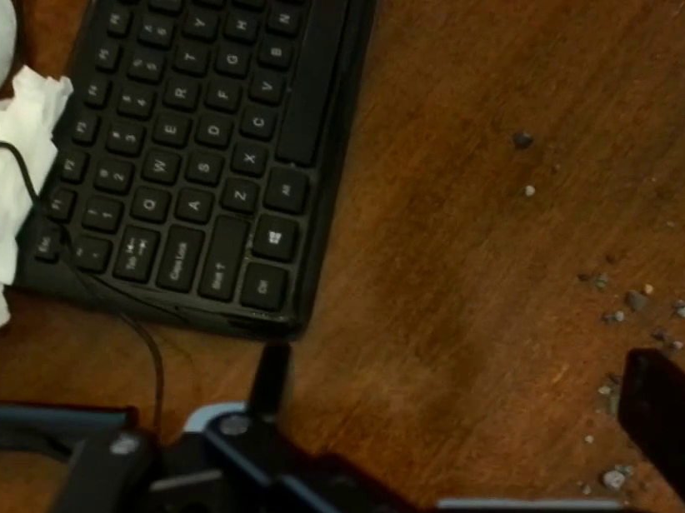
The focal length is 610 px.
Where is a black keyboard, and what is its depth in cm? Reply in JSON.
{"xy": [203, 131], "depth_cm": 28.6}
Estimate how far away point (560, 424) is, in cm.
29.4
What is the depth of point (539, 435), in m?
0.292
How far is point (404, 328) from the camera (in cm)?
29.8
